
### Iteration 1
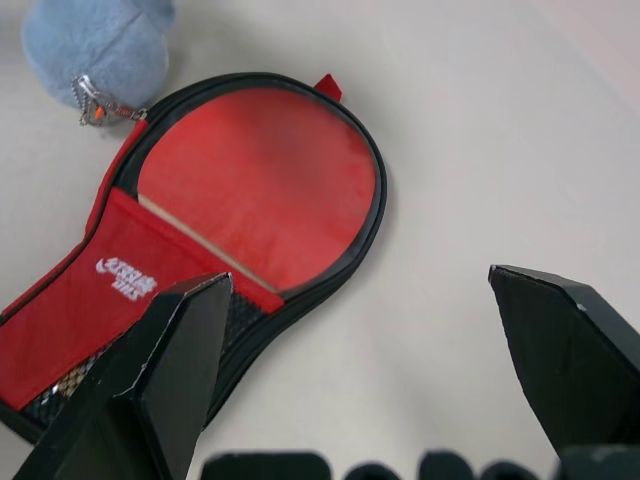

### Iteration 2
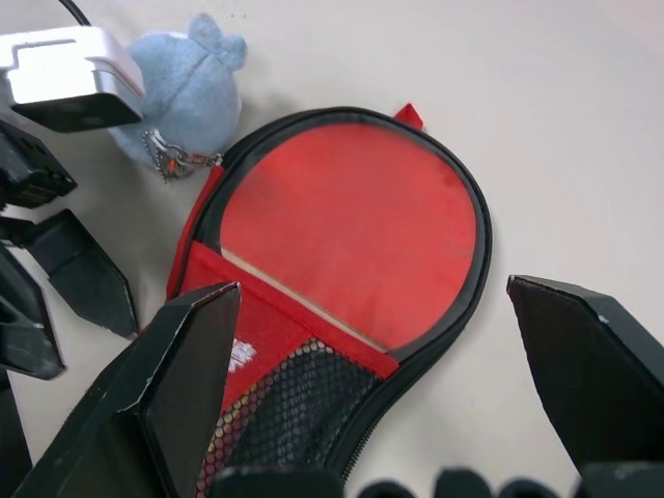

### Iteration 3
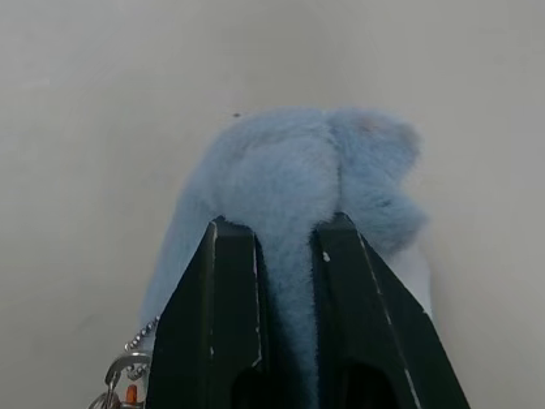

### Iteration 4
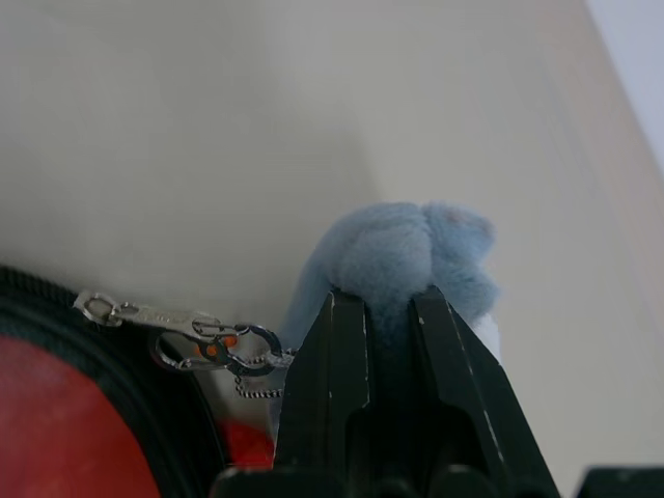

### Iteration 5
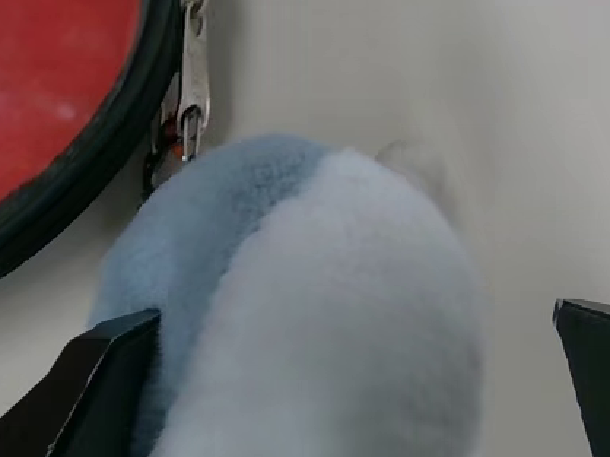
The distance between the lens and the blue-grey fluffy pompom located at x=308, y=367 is 8.0 centimeters.
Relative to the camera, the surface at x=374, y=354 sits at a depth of 8.1 centimeters.
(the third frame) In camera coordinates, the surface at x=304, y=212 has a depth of 8.1 centimeters.
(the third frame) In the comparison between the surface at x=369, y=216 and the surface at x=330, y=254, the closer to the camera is the surface at x=330, y=254.
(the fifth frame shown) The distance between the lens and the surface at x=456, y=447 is 8.3 centimeters.
